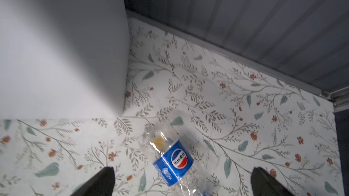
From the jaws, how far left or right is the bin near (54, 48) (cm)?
Left: 8.5 cm.
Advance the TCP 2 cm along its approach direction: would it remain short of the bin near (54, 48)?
Yes.
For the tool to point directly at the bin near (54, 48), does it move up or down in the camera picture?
Up.
